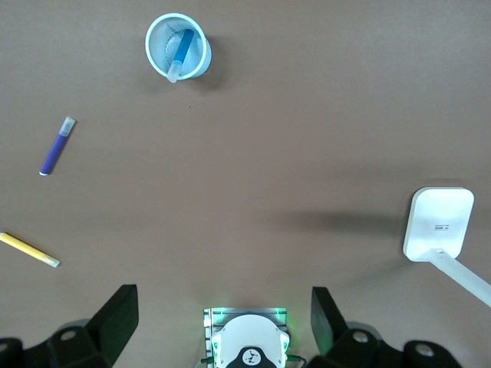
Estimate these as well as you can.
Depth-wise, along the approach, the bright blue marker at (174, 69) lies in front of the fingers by 0.31 m.
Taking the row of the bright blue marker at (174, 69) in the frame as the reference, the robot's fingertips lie below it.
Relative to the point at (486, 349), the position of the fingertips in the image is higher.
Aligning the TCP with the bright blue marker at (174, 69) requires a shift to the left.
